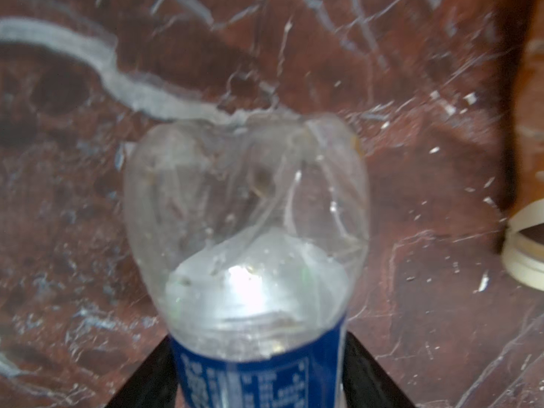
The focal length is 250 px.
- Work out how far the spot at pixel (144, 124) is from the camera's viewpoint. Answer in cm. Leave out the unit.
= 8.7
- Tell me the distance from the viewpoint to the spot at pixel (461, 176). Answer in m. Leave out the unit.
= 0.133
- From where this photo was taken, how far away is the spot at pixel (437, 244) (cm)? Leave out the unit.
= 14.3
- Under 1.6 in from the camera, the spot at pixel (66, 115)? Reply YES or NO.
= NO.
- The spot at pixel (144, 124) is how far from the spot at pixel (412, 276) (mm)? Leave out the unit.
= 151
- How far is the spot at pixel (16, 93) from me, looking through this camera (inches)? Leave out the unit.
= 3.0
